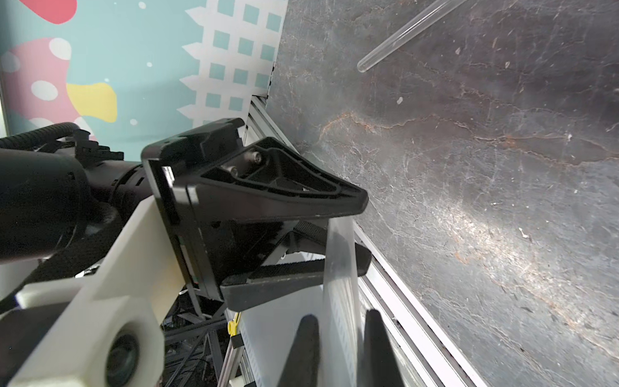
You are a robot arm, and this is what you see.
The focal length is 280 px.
Of pixel (419, 343) and pixel (12, 352), the one with the larger depth is pixel (419, 343).
Of pixel (78, 326) and pixel (69, 228), nearest the camera position is pixel (78, 326).
Measured from the camera, pixel (475, 326) is 236 mm away.
The distance from the camera to pixel (548, 296) exceeds that to pixel (113, 269) by 73 mm.
In the real scene, pixel (419, 343) and pixel (69, 228) are separated by 301 mm, point to point.
